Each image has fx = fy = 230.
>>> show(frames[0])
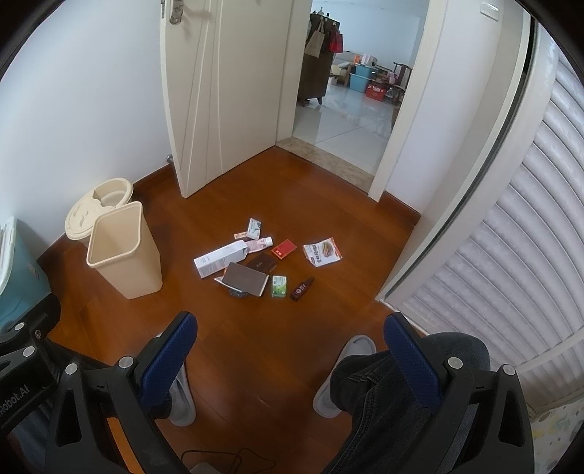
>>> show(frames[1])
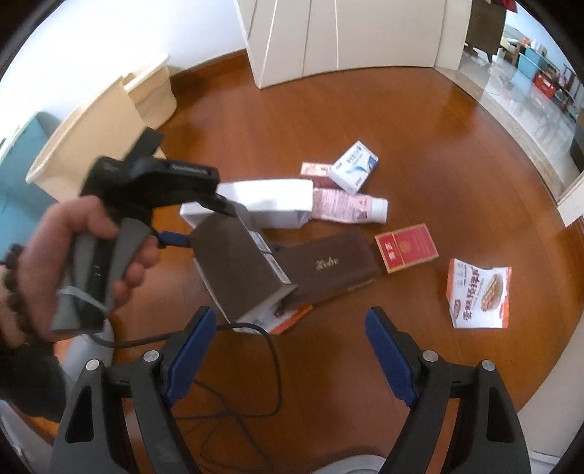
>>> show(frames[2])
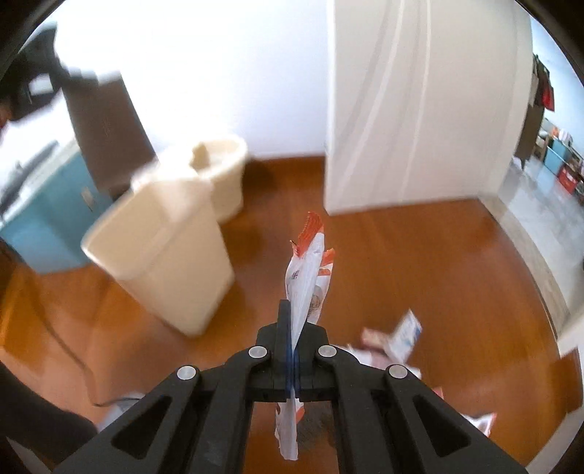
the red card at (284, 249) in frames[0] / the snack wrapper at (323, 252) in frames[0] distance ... 6.1in.
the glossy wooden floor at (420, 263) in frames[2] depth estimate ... 20.0in.
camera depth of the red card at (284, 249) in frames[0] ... 34.3in.
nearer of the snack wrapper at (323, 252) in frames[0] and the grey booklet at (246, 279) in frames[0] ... The grey booklet.
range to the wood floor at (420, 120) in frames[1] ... 15.3in.
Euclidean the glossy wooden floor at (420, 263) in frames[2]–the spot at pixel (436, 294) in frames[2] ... 3.8in.
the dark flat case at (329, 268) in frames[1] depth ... 10.6in.
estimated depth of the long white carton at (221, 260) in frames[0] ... 29.9in.
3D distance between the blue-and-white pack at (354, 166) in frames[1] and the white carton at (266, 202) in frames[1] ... 5.9in.
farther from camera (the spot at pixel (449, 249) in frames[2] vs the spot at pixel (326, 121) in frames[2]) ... The spot at pixel (326, 121) in frames[2].
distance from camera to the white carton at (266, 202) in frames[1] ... 10.9in.
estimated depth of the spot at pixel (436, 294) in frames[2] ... 17.6in.
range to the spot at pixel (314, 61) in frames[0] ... 66.3in.
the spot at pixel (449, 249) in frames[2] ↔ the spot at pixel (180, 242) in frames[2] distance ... 26.1in.
